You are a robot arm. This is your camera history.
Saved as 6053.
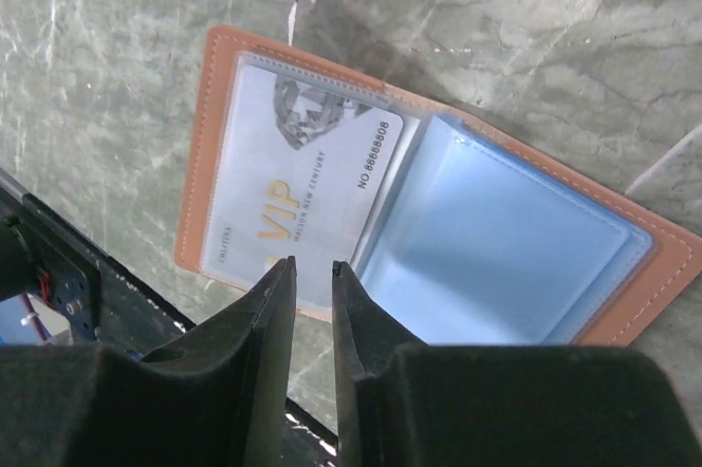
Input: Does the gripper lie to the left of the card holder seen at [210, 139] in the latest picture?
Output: No.
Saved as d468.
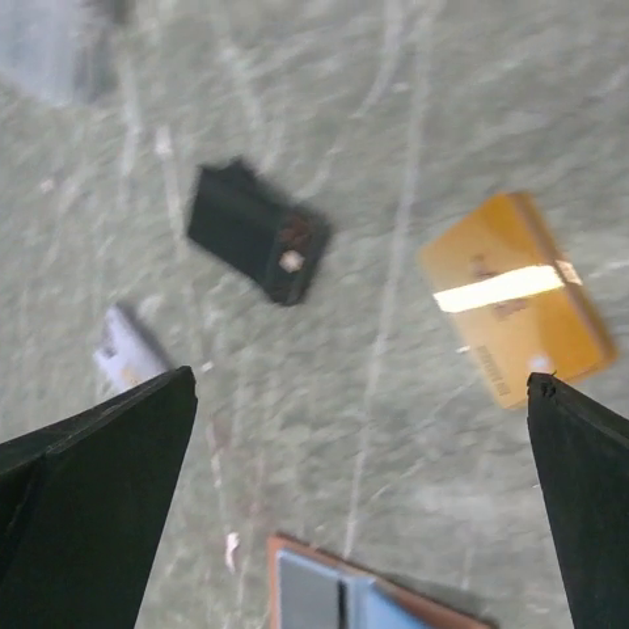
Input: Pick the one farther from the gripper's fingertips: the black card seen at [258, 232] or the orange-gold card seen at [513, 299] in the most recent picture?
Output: The black card.
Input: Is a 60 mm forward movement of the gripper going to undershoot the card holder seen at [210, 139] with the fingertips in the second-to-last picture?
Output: No.
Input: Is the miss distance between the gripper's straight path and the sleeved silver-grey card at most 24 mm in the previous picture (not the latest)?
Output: Yes.
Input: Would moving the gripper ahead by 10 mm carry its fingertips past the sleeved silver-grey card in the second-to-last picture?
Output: No.
